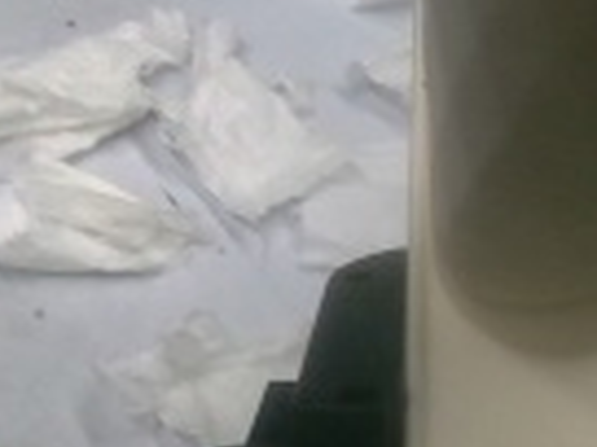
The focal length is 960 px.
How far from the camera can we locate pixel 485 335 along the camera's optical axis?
90 mm

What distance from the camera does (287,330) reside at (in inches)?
9.64

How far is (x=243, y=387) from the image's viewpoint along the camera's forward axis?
232 mm

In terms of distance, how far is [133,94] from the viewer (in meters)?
0.30

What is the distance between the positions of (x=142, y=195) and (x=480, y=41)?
0.21 metres

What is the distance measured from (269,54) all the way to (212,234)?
0.08 metres

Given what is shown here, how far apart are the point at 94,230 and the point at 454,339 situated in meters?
0.19

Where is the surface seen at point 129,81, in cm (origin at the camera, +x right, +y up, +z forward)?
(-5.0, 4.3, 30.7)

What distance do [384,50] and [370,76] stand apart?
0.053 ft

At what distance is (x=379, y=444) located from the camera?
0.257 ft

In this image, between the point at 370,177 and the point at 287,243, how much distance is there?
0.04 metres

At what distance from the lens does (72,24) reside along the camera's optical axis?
13.11 inches

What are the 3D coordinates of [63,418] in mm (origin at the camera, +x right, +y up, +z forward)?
(-53, -46, 228)

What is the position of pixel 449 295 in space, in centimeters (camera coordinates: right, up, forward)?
(1.5, -0.7, 9.3)

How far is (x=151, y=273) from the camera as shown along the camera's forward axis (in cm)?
25.8

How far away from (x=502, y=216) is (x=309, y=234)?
7.24 inches

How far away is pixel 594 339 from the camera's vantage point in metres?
0.09

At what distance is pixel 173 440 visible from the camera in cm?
22.4
